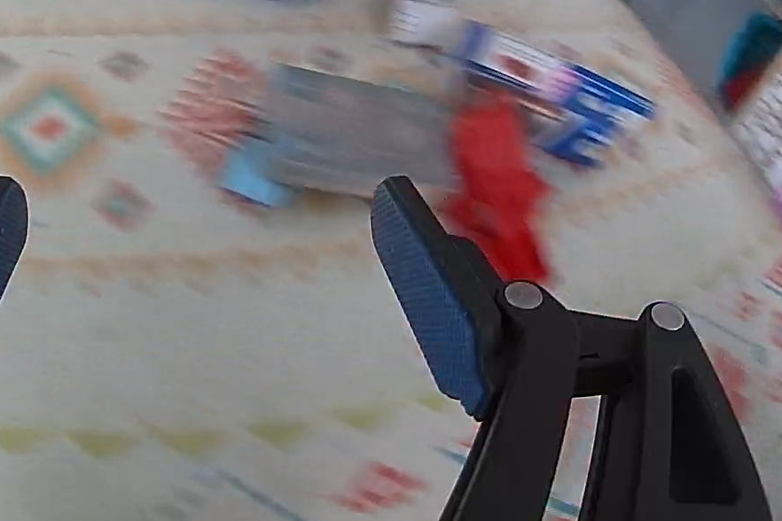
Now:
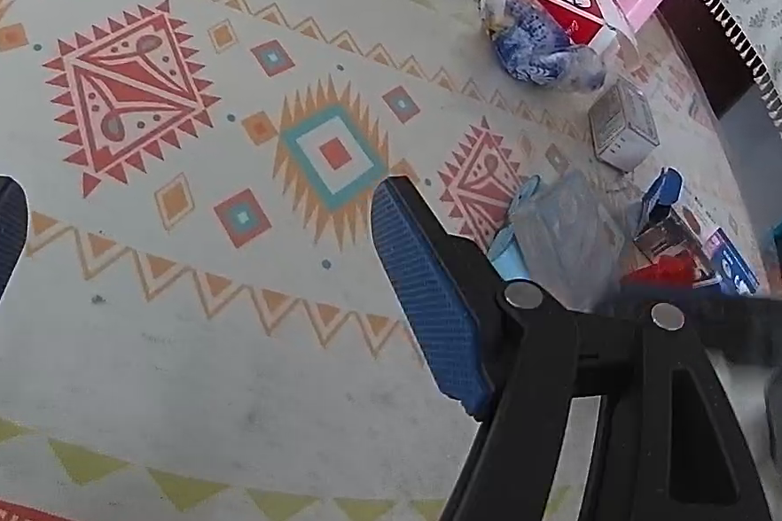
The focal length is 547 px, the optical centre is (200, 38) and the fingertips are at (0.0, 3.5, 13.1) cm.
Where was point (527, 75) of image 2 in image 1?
out of view
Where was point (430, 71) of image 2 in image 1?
[160, 24]
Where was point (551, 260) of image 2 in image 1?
[294, 156]
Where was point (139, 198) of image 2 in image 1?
out of view
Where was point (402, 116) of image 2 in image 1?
[122, 74]
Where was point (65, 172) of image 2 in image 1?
out of view
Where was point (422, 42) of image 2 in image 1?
[156, 1]
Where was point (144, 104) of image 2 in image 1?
out of view
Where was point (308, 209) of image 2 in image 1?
[25, 180]
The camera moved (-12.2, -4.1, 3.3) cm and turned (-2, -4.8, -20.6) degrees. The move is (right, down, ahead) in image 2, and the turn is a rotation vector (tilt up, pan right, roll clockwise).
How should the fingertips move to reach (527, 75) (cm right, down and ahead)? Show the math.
Same point in image 1: out of view, so can't triangulate
Depth ≈ 30.0 cm
Right of the camera ≈ 20.6 cm
Down from the camera ≈ 2.3 cm
Offset = (right, down, depth) - fingertips = (20.6, 2.3, 30.0) - (0.0, 3.5, 13.1) = (20.6, -1.2, 16.9) cm
Would the fingertips close on that exact spot? no
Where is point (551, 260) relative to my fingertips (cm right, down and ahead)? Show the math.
Same point in image 1: (294, 156)
Lens distortion: too large to triangulate
Depth ≈ 19.0 cm
Right of the camera ≈ 15.5 cm
Down from the camera ≈ 9.8 cm
Offset = (right, down, depth) - fingertips = (15.5, 9.8, 19.0) - (0.0, 3.5, 13.1) = (15.5, 6.3, 5.9) cm
Would the fingertips close on that exact spot? no
